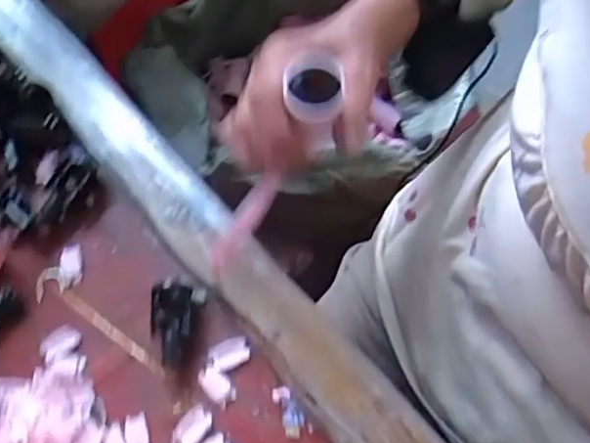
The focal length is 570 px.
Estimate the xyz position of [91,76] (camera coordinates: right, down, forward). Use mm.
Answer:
(-153, -109, 423)

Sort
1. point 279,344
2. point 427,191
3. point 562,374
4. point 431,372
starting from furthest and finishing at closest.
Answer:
point 427,191
point 431,372
point 279,344
point 562,374

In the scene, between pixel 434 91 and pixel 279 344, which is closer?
pixel 279 344

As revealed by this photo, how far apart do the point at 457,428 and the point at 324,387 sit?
0.11 m

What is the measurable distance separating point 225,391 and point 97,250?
13.4cm

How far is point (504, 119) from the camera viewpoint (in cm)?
37.9

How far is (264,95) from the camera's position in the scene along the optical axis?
0.30 metres

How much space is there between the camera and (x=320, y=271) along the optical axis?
0.89 m

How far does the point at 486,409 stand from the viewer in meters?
0.36

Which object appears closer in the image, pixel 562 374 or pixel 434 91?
pixel 562 374

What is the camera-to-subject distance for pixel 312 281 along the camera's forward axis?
34.66 inches

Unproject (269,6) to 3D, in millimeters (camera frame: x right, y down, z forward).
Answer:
(-35, -285, 762)

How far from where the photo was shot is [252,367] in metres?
0.36

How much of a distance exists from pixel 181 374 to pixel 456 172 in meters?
0.23

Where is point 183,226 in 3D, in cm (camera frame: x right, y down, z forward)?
(-7.5, 0.3, 38.1)

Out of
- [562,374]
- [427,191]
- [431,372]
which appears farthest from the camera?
[427,191]

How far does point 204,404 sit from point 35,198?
0.20 metres

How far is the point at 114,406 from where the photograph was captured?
360mm

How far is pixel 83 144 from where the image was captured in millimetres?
411

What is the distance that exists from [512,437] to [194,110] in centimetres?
49.2

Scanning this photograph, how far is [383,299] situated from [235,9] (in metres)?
0.48

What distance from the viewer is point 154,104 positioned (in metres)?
0.68

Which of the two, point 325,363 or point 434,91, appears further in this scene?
point 434,91
